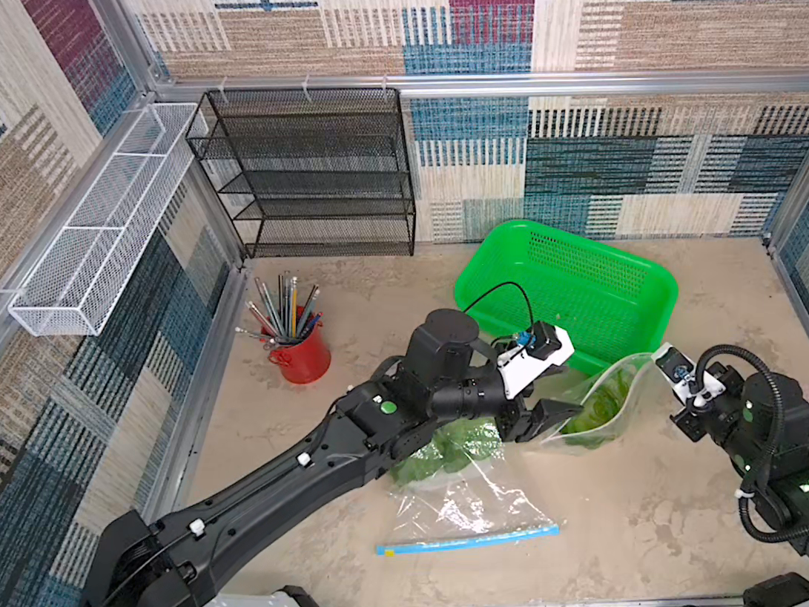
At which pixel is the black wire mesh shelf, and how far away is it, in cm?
(297, 172), 111.4 cm
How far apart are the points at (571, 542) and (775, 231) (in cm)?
81.4
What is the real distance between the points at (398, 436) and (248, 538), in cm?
15.2
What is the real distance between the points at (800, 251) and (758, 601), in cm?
76.2
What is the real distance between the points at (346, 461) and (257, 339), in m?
0.489
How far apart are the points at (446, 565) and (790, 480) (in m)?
0.488
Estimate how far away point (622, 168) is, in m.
1.131
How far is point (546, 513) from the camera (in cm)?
81.4
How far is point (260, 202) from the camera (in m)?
1.136
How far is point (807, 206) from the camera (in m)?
1.152
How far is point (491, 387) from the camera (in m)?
0.624
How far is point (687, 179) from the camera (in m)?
1.155
